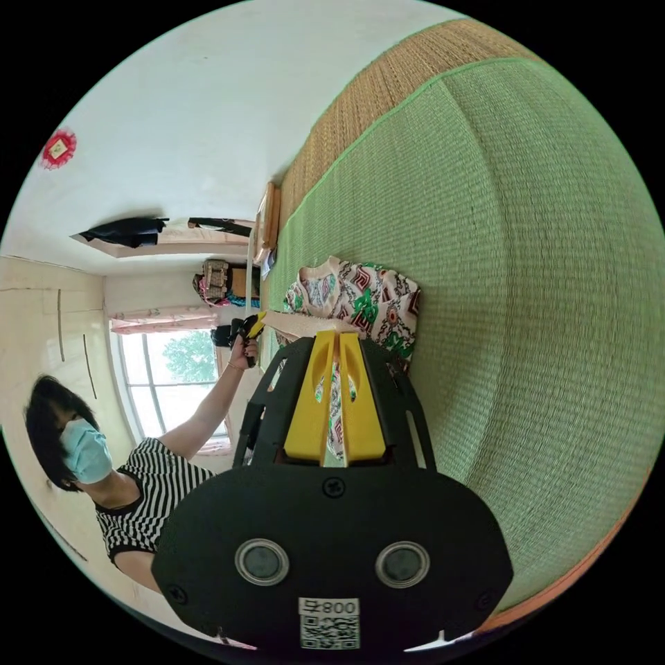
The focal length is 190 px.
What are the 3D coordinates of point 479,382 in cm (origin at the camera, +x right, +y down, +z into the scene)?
(12.1, 3.7, 13.4)

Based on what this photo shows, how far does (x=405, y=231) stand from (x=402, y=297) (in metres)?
0.080

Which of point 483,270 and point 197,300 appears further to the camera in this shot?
point 197,300

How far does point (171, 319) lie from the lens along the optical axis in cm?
230.8

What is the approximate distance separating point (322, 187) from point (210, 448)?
4258mm

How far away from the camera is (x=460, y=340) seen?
15.3 cm

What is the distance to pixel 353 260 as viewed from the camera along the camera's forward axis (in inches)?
11.67

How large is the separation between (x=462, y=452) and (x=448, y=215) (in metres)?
0.226

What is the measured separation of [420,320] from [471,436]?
125mm

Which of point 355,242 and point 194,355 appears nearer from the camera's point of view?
point 355,242

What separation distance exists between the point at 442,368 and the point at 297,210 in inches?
23.47

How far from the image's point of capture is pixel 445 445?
159 mm

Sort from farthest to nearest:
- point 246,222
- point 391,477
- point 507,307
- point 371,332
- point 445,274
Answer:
point 246,222, point 371,332, point 445,274, point 507,307, point 391,477

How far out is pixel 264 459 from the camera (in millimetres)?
54

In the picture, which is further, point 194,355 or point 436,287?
point 194,355

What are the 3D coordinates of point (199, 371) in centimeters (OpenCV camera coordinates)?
(-233.1, 57.8, 284.3)

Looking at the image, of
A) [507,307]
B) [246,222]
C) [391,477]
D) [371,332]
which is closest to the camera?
[391,477]

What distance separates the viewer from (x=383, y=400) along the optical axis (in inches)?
2.98

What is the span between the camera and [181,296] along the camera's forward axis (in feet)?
7.627

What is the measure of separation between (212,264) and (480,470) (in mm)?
2679

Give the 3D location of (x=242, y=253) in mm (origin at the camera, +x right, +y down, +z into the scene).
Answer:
(-1050, -954, 1958)

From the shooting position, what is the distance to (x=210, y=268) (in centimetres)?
199.5

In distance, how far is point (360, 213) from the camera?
10.64 inches
